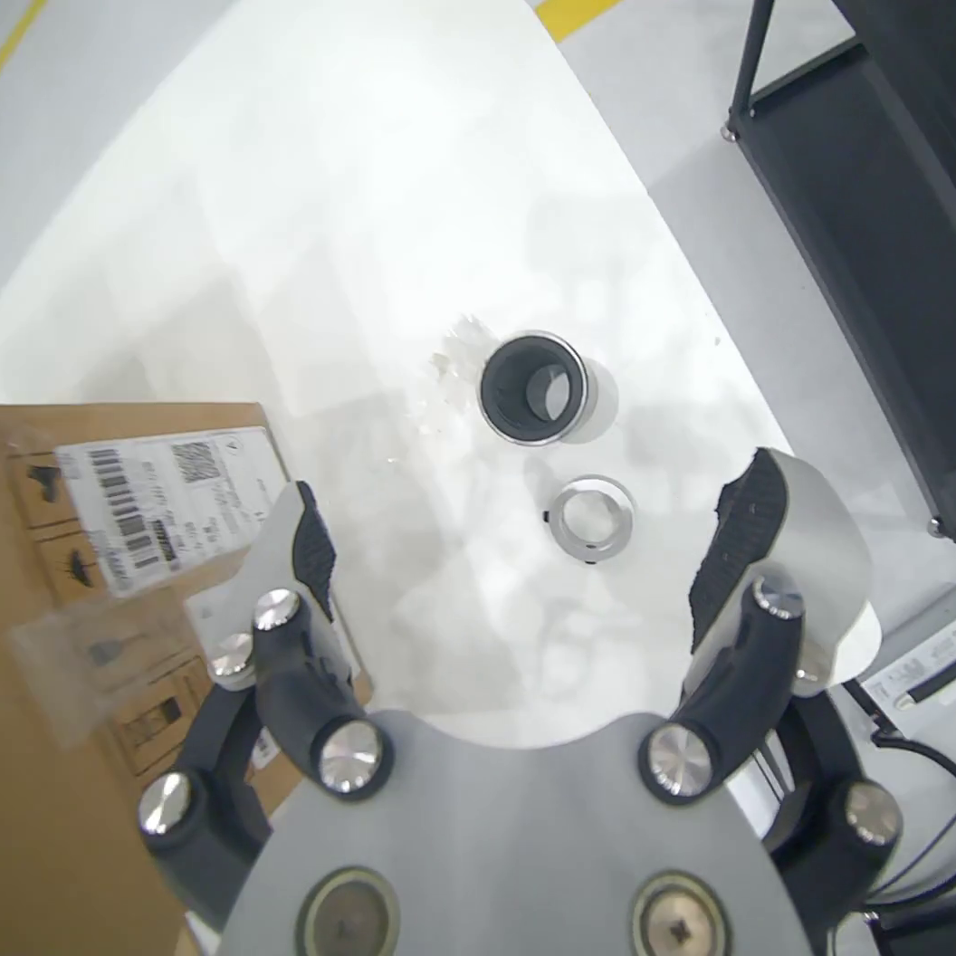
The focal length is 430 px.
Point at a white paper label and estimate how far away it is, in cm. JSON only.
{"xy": [149, 508], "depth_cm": 21.5}
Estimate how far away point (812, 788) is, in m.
0.063
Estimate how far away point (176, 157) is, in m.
0.310
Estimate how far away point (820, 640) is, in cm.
6.8
